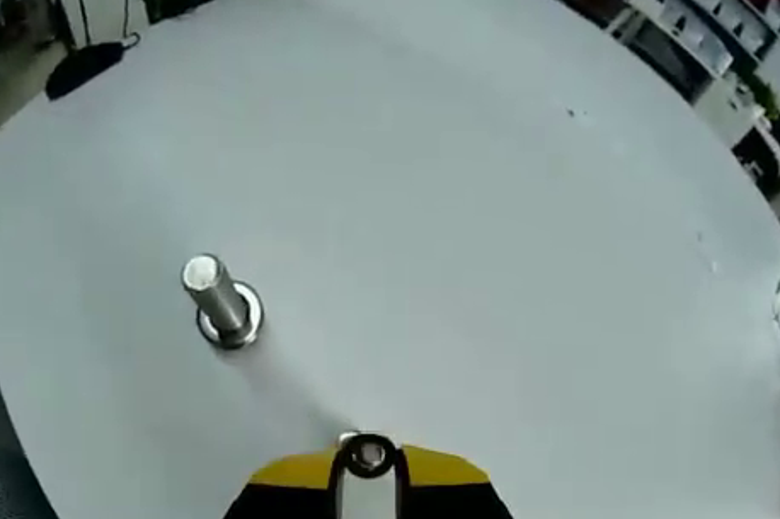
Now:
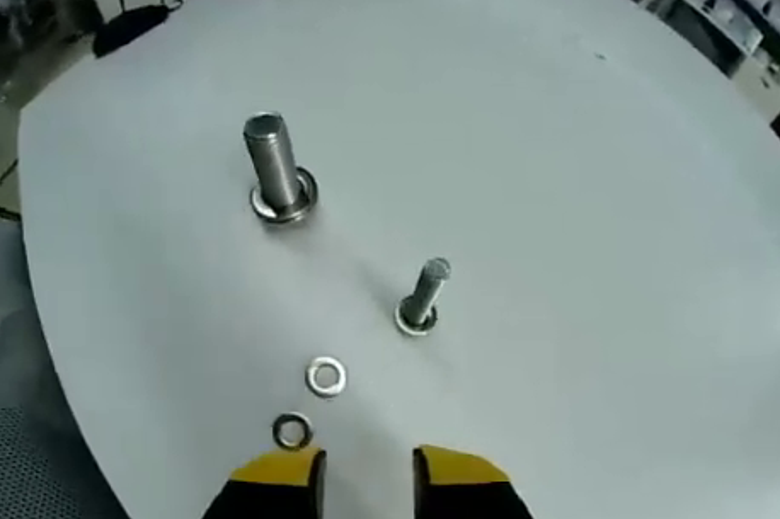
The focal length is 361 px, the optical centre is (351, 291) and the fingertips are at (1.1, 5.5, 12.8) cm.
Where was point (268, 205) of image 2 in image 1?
[215, 328]
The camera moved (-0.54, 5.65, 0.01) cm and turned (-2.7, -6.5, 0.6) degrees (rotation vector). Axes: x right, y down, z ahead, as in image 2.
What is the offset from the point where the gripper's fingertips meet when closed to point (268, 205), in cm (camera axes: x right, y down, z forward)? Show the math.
In image 1: (215, 328)
Lens distortion: small
Without the rotation = (215, 328) rotated by (2.7, 6.5, -0.6) degrees = (261, 311)
Parallax in y = 311 - 205 = 106 px
Pixels from centre = 311 - 291 = 20 px
Depth = (focal length × move down - pixels from centre × move ahead) / parallax = (361 × 5.65 - 20 × 0.01) / 106 = (2039.65 - 0.2) / 106 = 2039.45 / 106 = 19.2 cm
Right of the camera ≈ -4.6 cm
Down from the camera ≈ -4.8 cm
From the fingertips = (right, down, depth) - fingertips = (-4.6, -4.8, 19.2) - (1.1, 5.5, 12.8) = (-5.7, -10.3, 6.4) cm
Between the fingers? no
